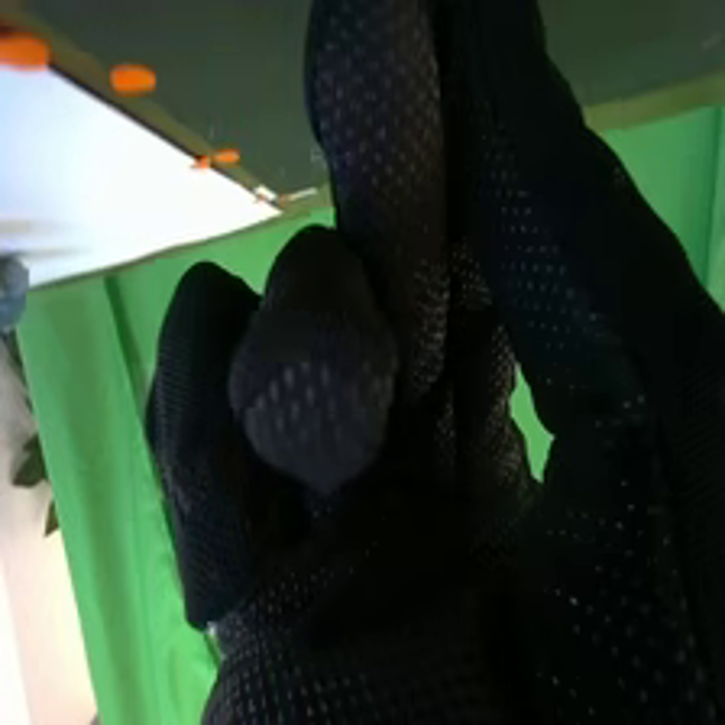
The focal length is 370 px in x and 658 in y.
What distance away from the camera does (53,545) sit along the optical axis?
271.9cm

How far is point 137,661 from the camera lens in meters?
0.899

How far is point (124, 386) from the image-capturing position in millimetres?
860

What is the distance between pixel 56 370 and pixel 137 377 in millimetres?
174

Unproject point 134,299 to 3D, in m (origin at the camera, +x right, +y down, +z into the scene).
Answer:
(-0.546, -0.079, 0.855)

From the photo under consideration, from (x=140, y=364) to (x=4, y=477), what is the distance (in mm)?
2468

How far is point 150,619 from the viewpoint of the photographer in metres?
0.894

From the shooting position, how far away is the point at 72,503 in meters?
0.876

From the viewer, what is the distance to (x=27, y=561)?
99.87 inches

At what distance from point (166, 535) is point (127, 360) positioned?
0.254m

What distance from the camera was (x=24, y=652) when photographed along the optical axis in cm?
249.3

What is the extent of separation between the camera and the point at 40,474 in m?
2.645

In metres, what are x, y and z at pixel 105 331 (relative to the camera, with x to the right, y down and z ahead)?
(-0.611, -0.036, 0.849)

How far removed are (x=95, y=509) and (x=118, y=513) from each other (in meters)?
0.054

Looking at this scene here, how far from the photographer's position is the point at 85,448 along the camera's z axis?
33.96 inches

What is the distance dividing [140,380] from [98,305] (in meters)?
0.132

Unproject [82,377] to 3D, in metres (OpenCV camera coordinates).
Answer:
(-0.664, 0.023, 0.848)
